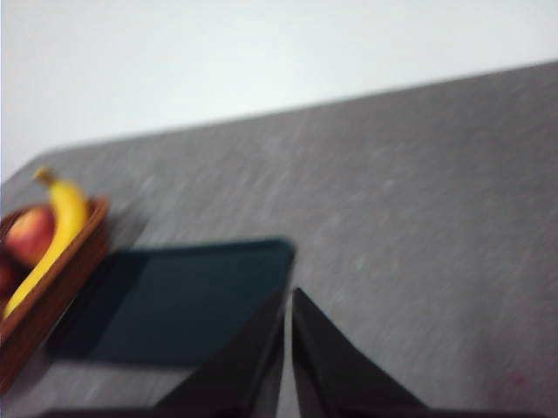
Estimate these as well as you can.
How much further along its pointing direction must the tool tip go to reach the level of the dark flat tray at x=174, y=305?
10.2in

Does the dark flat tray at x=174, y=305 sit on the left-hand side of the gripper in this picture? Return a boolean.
True

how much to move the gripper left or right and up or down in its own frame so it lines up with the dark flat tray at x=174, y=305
4.8in to the left; 7.2in down

